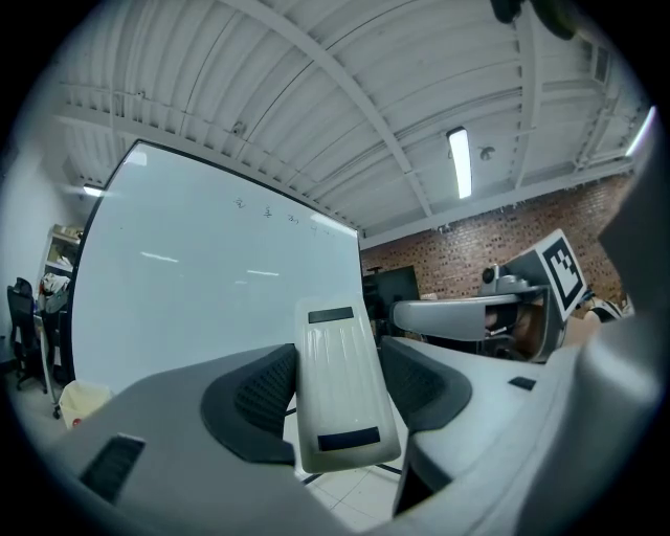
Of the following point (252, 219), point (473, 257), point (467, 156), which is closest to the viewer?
point (252, 219)

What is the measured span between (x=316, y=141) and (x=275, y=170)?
0.644 m

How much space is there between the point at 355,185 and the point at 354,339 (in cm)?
237.0

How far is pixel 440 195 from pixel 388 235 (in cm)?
119.3

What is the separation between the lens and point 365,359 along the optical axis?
84mm

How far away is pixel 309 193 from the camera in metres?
2.215

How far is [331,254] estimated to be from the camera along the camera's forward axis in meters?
0.793

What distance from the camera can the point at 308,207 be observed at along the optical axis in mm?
743

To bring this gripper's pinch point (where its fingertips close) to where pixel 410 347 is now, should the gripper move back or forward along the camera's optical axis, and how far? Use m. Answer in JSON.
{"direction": "back", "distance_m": 0.039}

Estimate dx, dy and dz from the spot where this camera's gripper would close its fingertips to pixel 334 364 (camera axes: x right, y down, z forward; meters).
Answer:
(-0.009, 0.002, -0.028)

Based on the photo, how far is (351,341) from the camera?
0.091 metres

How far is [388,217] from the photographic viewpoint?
2916 millimetres

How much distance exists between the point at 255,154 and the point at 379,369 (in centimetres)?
215.3

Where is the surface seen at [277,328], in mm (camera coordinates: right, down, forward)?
(-201, 208, 505)

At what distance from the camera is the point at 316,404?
0.224 ft

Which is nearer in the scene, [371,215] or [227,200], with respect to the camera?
[227,200]

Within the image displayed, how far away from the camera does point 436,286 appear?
7.779ft

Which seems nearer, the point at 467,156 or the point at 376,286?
the point at 467,156

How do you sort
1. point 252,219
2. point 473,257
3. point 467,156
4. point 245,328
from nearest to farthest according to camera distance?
1. point 245,328
2. point 252,219
3. point 467,156
4. point 473,257

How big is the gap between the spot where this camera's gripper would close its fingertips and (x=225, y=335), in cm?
44.8

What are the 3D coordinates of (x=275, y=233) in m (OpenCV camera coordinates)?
(-0.236, -0.132, 0.584)

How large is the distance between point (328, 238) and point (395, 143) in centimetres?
134.9

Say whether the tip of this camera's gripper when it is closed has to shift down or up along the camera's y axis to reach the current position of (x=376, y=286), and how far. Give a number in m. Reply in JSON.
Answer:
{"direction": "down", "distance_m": 0.218}

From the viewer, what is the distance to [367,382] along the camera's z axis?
0.077m

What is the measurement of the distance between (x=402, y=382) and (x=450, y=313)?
0.212ft

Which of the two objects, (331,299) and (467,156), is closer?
(331,299)

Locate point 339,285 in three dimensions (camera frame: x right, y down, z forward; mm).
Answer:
(16, 87, 783)
